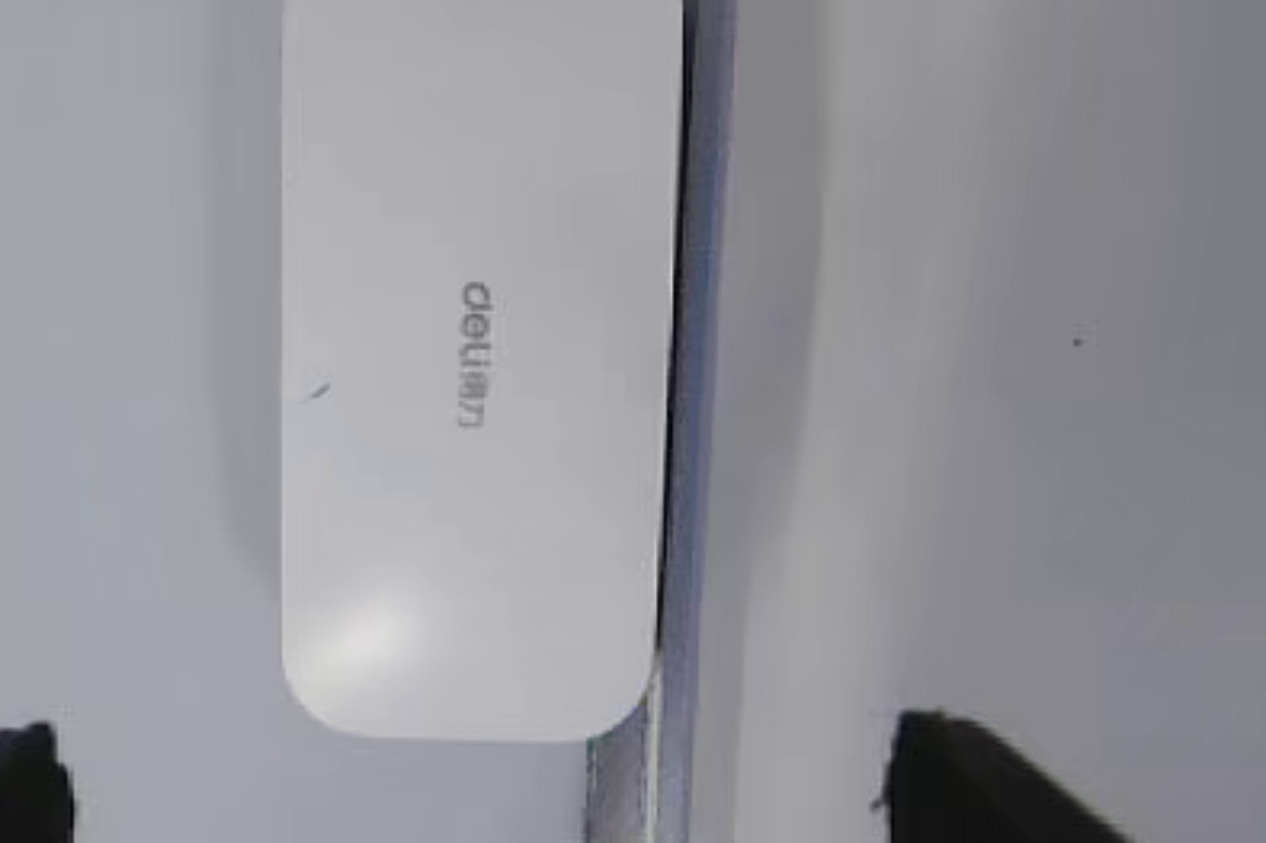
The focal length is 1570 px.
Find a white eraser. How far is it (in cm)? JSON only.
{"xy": [479, 62], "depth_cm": 25.5}
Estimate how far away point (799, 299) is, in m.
0.292
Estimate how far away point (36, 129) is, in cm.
28.4
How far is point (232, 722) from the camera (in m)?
0.300
